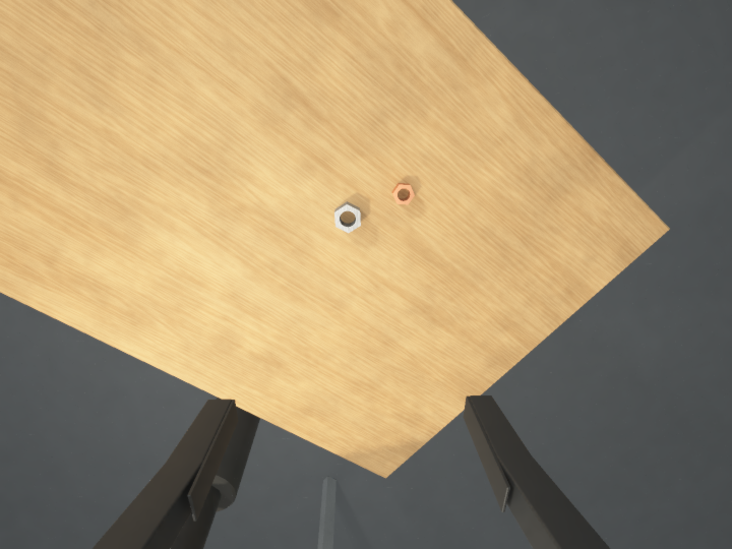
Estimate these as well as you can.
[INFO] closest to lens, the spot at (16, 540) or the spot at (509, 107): the spot at (509, 107)
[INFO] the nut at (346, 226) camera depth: 35 cm
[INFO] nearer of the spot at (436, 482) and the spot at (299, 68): the spot at (299, 68)
